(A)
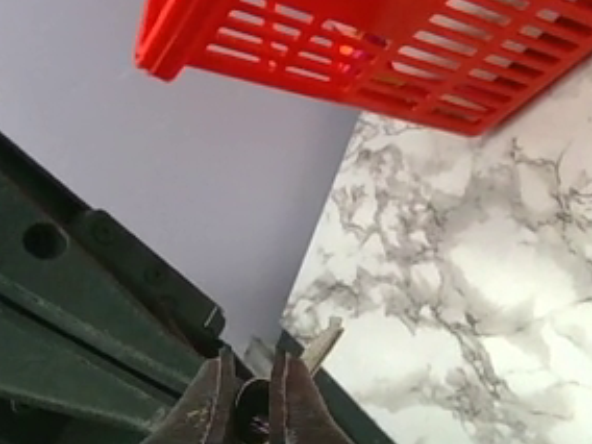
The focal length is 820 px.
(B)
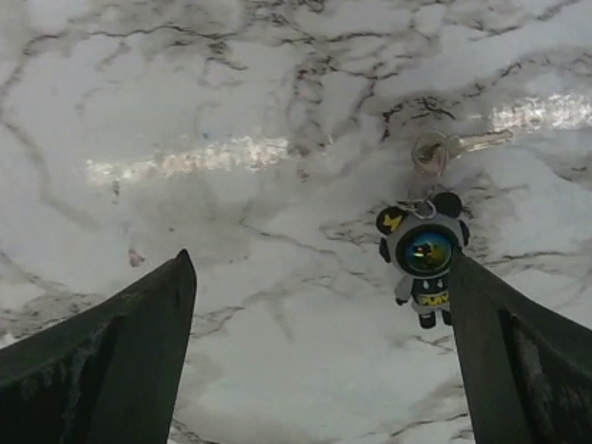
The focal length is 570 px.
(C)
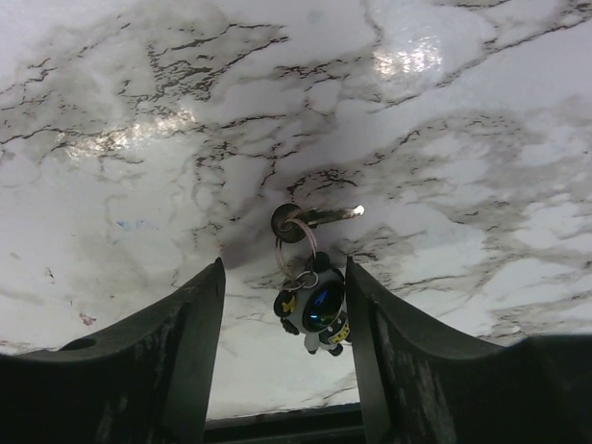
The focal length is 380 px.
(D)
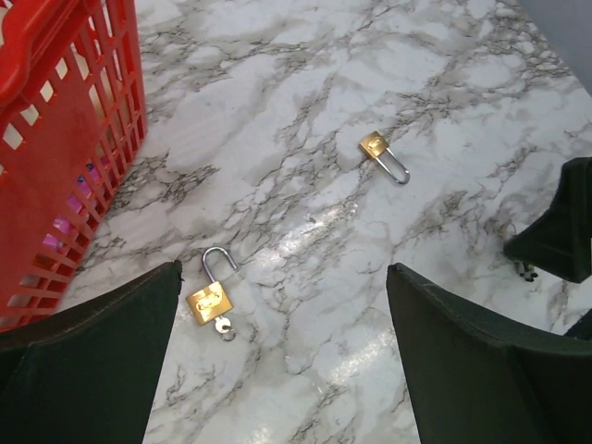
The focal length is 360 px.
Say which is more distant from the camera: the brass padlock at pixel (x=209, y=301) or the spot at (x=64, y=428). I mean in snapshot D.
Of the brass padlock at pixel (x=209, y=301) and the spot at (x=64, y=428), the one with the larger depth is the brass padlock at pixel (x=209, y=301).

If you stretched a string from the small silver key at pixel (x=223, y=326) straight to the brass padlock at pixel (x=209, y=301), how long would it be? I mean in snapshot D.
distance from the small silver key at pixel (x=223, y=326) to the brass padlock at pixel (x=209, y=301) is roughly 2.9 centimetres

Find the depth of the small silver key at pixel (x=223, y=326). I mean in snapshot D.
The camera sees the small silver key at pixel (x=223, y=326) at a depth of 35.7 centimetres.

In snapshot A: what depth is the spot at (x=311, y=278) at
Measured from the camera, the spot at (x=311, y=278) is 75.6 centimetres away.

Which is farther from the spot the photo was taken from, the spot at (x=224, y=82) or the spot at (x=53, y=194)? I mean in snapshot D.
Looking at the spot at (x=224, y=82) and the spot at (x=53, y=194), the one further back is the spot at (x=224, y=82).

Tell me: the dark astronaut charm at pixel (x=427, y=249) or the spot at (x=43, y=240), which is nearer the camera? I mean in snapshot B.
Looking at the dark astronaut charm at pixel (x=427, y=249) and the spot at (x=43, y=240), the camera sits closer to the dark astronaut charm at pixel (x=427, y=249).

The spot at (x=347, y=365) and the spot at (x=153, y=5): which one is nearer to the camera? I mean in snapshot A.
Between the spot at (x=153, y=5) and the spot at (x=347, y=365), the nearer to the camera turns out to be the spot at (x=153, y=5).

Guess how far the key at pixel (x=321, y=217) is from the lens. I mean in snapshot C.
From where the picture was taken, the key at pixel (x=321, y=217) is about 14.2 centimetres away.

